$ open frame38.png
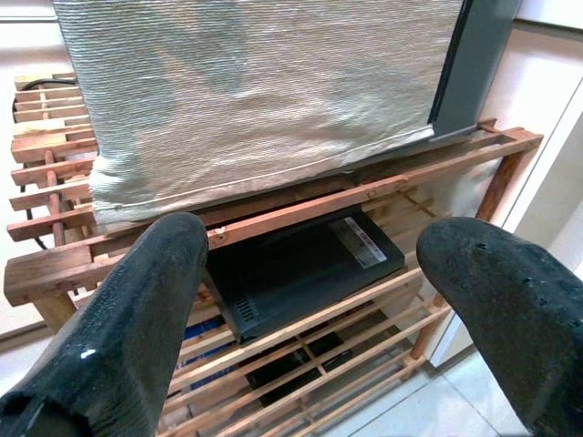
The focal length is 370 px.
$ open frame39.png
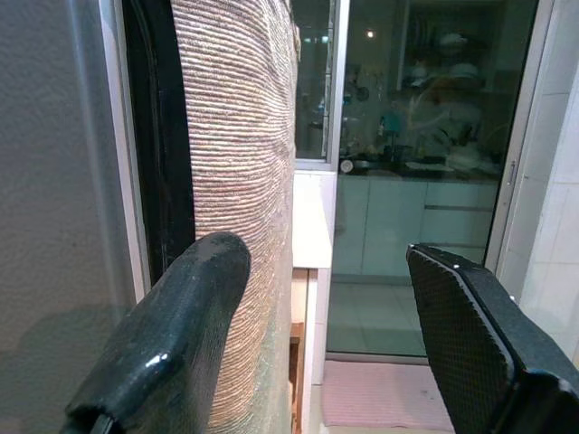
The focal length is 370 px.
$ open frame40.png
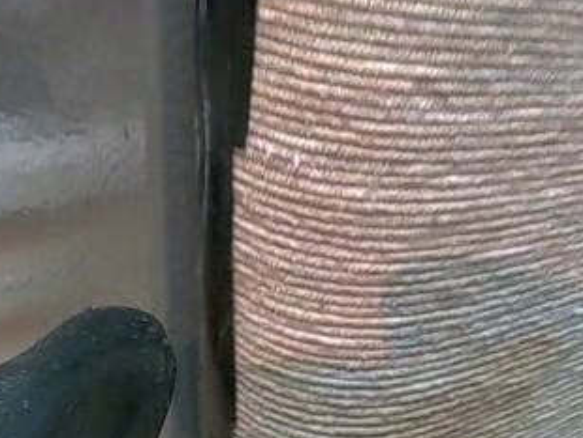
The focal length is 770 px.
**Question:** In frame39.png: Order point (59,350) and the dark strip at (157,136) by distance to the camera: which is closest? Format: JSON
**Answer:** {"result": "dark strip at (157,136)"}

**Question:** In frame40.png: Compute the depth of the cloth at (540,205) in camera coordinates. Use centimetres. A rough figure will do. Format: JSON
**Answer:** {"result_cm": 10}

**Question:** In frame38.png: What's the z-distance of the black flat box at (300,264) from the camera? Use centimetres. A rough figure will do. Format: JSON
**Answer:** {"result_cm": 48}

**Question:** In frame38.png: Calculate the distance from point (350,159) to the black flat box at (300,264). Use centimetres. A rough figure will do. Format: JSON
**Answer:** {"result_cm": 18}

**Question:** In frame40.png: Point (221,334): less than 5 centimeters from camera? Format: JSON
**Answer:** {"result": false}

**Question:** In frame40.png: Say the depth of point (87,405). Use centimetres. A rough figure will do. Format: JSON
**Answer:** {"result_cm": 8}

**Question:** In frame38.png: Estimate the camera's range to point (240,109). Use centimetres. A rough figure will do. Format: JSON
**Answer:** {"result_cm": 26}

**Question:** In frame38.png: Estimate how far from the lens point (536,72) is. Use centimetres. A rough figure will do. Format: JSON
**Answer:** {"result_cm": 48}

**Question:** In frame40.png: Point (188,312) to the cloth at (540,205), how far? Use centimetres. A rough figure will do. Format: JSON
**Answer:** {"result_cm": 5}

